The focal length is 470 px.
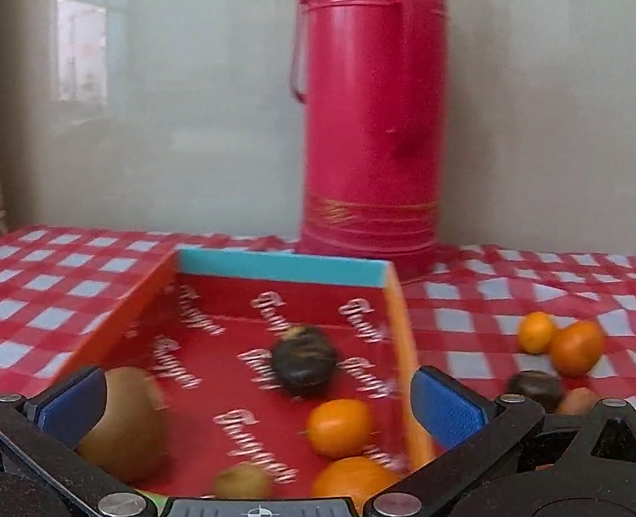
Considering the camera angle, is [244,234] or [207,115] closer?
[207,115]

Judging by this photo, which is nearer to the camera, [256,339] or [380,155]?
[256,339]

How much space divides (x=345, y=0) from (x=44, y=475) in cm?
41.6

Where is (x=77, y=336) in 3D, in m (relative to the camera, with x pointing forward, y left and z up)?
(0.323, 0.184, -0.061)

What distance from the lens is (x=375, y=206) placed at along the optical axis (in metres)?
0.429

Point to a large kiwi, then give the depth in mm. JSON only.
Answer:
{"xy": [126, 425], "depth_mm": 185}

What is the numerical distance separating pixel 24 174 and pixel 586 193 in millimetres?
808

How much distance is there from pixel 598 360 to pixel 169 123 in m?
0.541

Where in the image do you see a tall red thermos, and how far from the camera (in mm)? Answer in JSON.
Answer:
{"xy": [370, 92], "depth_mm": 392}

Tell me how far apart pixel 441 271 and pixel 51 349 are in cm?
37.4

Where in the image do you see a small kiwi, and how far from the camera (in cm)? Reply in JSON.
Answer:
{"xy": [241, 481], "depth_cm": 18.5}

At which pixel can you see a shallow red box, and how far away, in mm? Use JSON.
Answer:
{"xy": [404, 318], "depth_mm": 265}

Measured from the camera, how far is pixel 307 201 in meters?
0.473

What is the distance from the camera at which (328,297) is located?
1.178 feet

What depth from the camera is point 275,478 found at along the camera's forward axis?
21.6 cm

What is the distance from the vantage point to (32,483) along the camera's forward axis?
5.6 cm

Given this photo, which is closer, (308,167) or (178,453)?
(178,453)

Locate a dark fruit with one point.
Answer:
(535, 388)

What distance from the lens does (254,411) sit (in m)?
0.265

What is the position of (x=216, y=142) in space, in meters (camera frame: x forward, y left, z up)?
(0.571, 0.126, 0.147)

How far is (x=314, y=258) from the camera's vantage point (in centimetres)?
35.2

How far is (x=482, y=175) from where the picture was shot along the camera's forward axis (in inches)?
22.11
